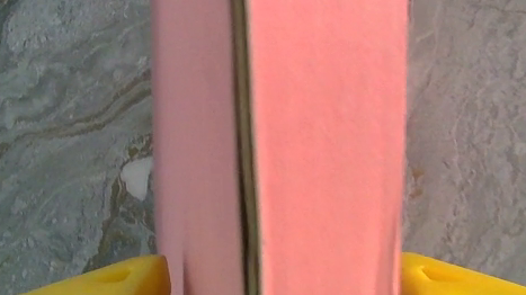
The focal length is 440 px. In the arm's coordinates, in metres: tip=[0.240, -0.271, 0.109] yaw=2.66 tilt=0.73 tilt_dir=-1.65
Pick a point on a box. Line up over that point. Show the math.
Box: pixel (279, 103)
Going straight down, the gripper lands at: (351, 246)
Offset right in the image ~ 0.016 m (measured parallel to the ground, though from here the point appears left of the landing spot)
Offset up in the image ~ 0.028 m
Image right, in the arm's axes = (cos(yaw), sin(yaw)) = (cos(2.66), sin(2.66)) = (-0.886, 0.463)
Image up, in the arm's axes = (-sin(yaw), cos(yaw)) = (-0.463, -0.886)
Move = offset right * image right + offset up * image up = 0.016 * (-0.886, 0.463) + 0.028 * (-0.463, -0.886) = (-0.027, -0.017) m
Target = tip + move = (0.240, -0.271) + (-0.027, -0.017) = (0.213, -0.288) m
Distance to move = sqrt((-0.027)**2 + (-0.017)**2) = 0.032 m
Lined up before the move (within 0.02 m)? 0.032 >= 0.02, so no
